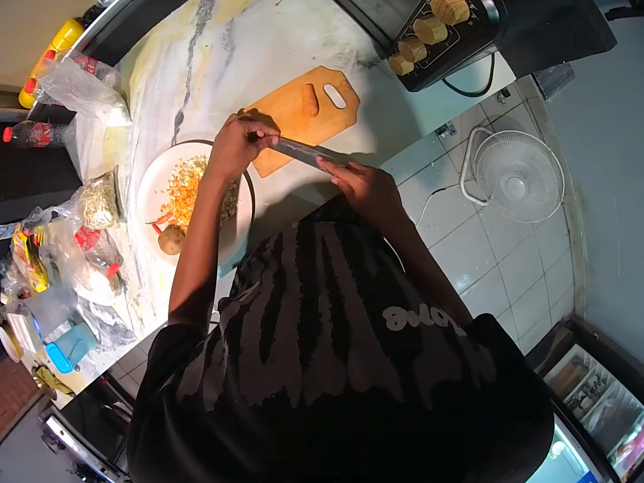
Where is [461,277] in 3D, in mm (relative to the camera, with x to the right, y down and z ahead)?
(905, 225, 1592)

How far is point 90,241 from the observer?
0.47 m

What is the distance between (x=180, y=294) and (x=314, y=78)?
44.8 cm

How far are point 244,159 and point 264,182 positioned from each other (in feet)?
0.28

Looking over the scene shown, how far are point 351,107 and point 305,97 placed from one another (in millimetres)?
89

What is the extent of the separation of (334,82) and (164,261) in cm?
50.9

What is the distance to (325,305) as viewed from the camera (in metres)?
0.25

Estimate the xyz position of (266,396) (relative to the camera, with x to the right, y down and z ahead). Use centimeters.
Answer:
(-3.8, 10.8, 16.5)

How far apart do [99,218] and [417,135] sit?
0.69 meters

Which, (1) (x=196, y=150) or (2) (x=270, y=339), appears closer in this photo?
(2) (x=270, y=339)

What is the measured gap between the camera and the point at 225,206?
489 millimetres

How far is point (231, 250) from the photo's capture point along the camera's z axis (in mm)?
510

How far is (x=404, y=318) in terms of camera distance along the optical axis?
0.23 metres

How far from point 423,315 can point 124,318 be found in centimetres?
70.1

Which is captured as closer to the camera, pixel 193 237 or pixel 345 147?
pixel 193 237

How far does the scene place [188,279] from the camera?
0.38 m

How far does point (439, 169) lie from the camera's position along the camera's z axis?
1.39 meters

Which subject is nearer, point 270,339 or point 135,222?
point 270,339

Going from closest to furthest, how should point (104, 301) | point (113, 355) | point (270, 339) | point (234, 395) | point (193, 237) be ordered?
point (234, 395), point (270, 339), point (193, 237), point (104, 301), point (113, 355)

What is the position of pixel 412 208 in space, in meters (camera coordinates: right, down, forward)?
(0.506, -0.183, 1.456)

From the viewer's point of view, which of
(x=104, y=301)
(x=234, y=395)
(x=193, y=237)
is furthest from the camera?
(x=104, y=301)

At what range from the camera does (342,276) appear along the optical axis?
30.1cm

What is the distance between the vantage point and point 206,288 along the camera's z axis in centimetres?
40.2
